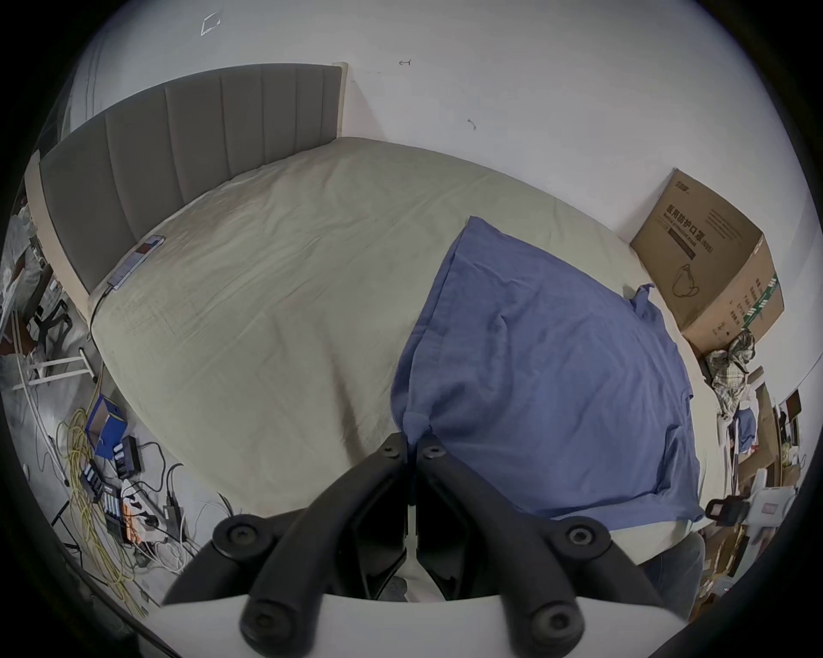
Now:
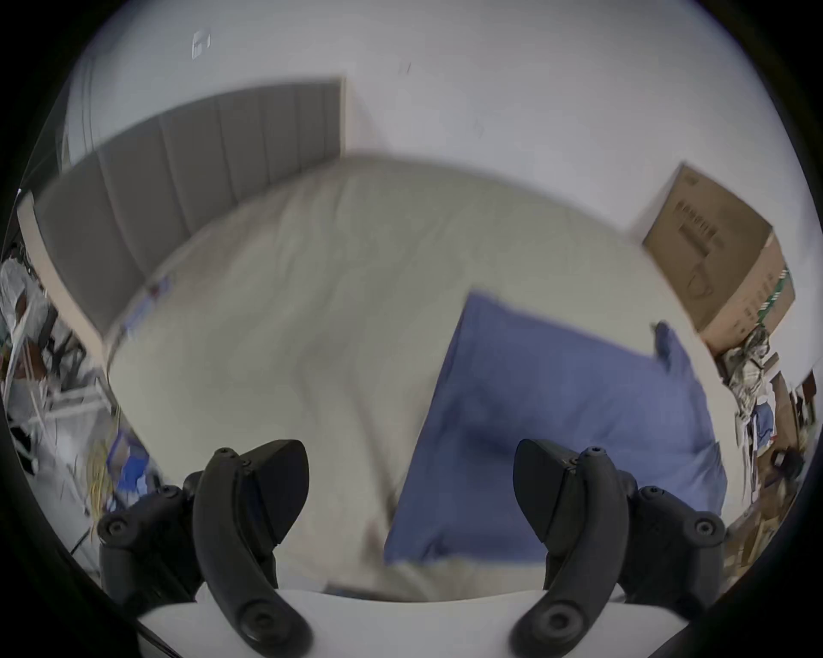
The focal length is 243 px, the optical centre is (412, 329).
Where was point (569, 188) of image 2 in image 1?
[559, 181]
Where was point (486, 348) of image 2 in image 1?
[461, 304]
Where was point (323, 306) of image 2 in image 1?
[304, 260]
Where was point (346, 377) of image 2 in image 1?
[320, 321]
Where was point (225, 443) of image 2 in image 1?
[194, 382]
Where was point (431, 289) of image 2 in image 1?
[410, 250]
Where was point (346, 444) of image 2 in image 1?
[312, 383]
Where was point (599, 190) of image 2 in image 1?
[589, 185]
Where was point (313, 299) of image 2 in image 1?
[295, 254]
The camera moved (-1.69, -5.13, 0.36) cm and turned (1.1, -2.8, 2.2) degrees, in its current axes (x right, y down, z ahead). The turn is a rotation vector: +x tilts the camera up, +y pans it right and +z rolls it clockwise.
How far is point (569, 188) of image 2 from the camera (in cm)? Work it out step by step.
Same point in image 1: (559, 181)
Lens distortion: too large to triangulate
Depth ~ 77.4 cm
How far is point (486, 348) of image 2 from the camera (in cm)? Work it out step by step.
Same point in image 1: (461, 304)
Lens distortion: small
Corrected for the turn = (461, 304) rotated by (-1.1, 2.8, -2.2) degrees = (472, 306)
Parallax in y = 306 - 348 = -42 px
Pixels from centre = 306 - 329 = -23 px
Depth = (focal length * move down - pixels from centre * move ahead) / parallax = (243 * (-5.13) - (-23) * 0.36) / (-42) = (-1246.59 - (-8.28)) / (-42) = -1238.31 / (-42) = 29.5 cm
